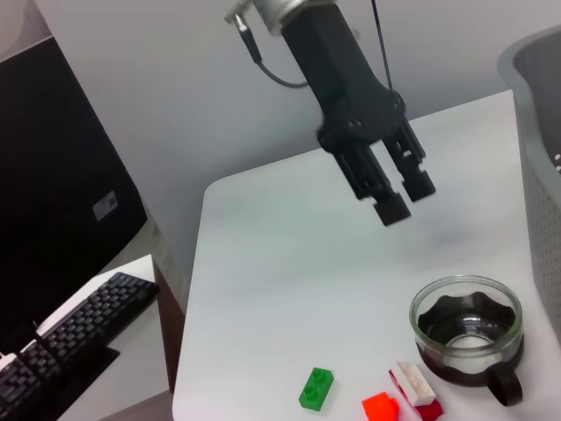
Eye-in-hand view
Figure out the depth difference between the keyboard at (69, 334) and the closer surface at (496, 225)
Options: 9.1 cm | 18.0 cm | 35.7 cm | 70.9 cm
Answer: 35.7 cm
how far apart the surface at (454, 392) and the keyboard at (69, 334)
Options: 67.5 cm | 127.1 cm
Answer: 67.5 cm
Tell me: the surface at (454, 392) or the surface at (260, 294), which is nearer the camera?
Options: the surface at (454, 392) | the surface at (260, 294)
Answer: the surface at (454, 392)
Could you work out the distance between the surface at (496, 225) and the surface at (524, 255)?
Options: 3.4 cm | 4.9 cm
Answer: 4.9 cm
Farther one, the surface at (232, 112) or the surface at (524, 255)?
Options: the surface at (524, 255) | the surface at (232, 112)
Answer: the surface at (232, 112)
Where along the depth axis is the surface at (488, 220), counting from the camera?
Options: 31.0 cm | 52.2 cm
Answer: 52.2 cm
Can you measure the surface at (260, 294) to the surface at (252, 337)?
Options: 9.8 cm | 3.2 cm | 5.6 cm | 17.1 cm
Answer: 5.6 cm
